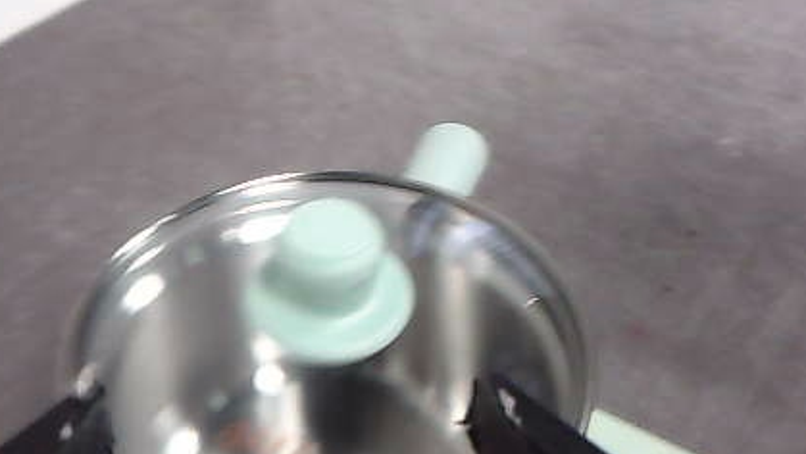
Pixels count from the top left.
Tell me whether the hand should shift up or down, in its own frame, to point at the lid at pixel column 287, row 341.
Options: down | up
down
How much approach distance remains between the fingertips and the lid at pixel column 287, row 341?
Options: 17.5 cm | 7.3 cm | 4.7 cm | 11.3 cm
11.3 cm
